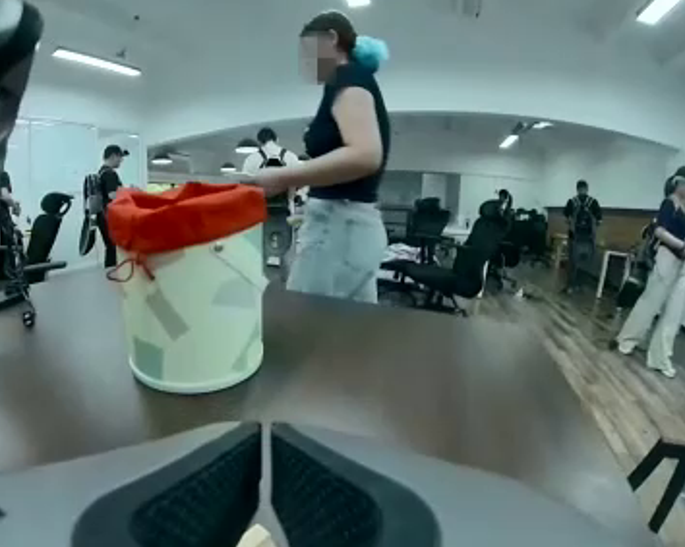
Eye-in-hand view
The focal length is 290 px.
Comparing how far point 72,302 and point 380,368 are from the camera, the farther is point 72,302.
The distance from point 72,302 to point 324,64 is 102.1 cm.
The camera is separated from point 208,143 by 493.4 cm.
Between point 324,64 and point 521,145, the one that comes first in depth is point 324,64.
